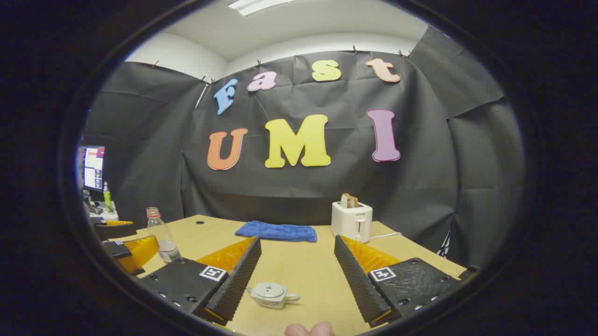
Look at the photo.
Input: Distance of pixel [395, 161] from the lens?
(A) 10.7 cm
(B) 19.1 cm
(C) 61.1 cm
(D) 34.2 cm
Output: C
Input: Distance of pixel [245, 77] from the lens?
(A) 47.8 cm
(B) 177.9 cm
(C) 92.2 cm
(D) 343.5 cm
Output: C
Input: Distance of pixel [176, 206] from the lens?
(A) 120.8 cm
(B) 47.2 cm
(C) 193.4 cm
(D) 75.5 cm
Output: D
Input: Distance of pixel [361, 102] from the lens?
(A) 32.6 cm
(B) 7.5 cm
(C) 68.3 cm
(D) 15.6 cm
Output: C
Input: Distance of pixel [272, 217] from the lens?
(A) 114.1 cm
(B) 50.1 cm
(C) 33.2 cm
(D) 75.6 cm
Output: D
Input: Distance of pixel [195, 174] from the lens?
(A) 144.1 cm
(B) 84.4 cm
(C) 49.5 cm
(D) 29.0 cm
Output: B
